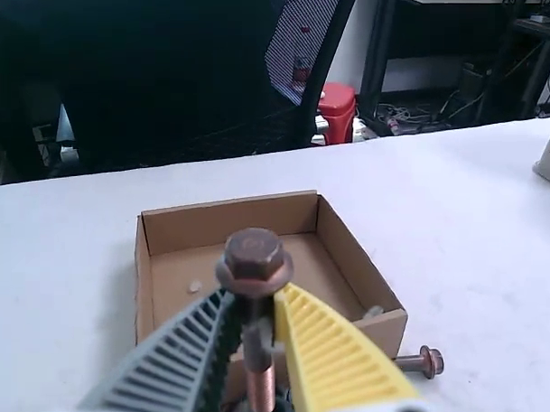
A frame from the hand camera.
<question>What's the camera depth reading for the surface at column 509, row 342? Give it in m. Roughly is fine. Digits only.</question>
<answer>0.33</answer>
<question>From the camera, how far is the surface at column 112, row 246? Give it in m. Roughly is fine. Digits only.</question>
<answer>0.35</answer>
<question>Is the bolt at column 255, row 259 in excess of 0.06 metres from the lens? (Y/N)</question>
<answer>Y</answer>
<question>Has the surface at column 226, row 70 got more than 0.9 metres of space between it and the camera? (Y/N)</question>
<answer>N</answer>
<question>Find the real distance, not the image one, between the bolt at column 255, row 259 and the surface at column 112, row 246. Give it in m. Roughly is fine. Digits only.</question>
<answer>0.28</answer>
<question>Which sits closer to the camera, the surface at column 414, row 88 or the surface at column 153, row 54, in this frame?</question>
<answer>surface at column 153, row 54</answer>
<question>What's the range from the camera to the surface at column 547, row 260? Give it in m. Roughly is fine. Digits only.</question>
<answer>0.42</answer>
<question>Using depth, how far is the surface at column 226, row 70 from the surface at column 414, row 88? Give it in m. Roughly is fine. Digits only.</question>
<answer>1.75</answer>
